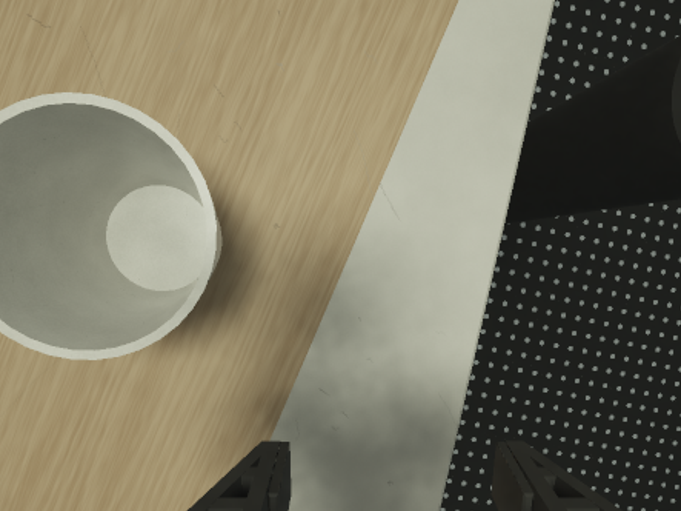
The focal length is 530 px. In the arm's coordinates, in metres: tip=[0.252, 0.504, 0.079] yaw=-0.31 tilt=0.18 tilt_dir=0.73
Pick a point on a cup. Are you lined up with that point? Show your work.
Cup: pixel (79, 227)
Going straight down, the gripper lands at: (338, 345)
Error right in the picture ~ -0.115 m
Error up in the picture ~ 0.058 m
Picture right, in the arm's axes = (cos(yaw), sin(yaw)) = (cos(-0.31), sin(-0.31)) = (0.952, -0.305)
Picture up, in the arm's axes = (-sin(yaw), cos(yaw)) = (0.305, 0.952)
Move = error right * picture right + error up * picture up = -0.115 * (0.952, -0.305) + 0.058 * (0.305, 0.952) = (-0.092, 0.090) m
Target = tip + move = (0.252, 0.504) + (-0.092, 0.090) = (0.160, 0.594) m
Distance to move = sqrt((-0.092)**2 + 0.090**2) = 0.129 m
Lined up (within 0.02 m)? 0.129 >= 0.02, so no
